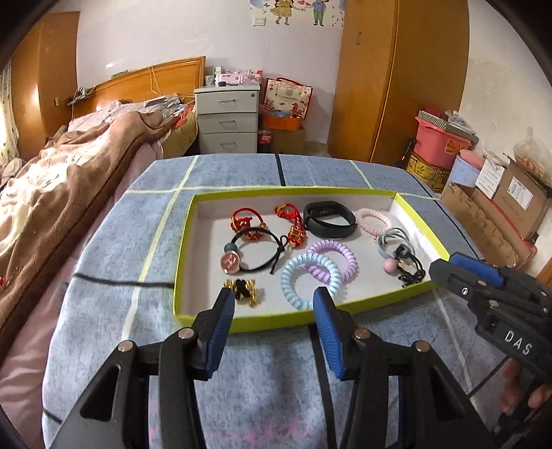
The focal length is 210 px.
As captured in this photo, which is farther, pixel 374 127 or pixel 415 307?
pixel 374 127

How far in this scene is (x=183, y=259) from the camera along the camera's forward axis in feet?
0.55

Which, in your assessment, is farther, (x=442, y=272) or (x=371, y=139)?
(x=371, y=139)

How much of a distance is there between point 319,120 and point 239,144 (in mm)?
782

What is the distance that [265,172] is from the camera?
1.099 ft

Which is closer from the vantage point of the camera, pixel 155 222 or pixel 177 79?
pixel 155 222

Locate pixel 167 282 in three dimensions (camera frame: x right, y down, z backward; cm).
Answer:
(-9.7, 4.1, -17.6)

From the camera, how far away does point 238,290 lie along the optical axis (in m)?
0.17

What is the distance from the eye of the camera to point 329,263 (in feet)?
0.63

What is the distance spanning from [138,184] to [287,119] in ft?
4.52

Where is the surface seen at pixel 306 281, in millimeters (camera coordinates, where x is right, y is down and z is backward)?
(30, 40, -189)

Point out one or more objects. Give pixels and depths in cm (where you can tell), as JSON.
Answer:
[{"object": "bed", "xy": [52, 180]}, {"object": "shallow tray", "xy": [181, 263], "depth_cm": 16.1}, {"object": "blue-clothed bench", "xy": [104, 311], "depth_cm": 14.0}]

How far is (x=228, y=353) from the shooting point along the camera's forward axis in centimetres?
13.8

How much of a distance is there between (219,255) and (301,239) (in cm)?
8.6

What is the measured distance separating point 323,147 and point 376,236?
1.72 metres

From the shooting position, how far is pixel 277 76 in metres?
1.30

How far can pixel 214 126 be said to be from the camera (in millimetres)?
1156

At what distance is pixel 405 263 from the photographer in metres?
0.21
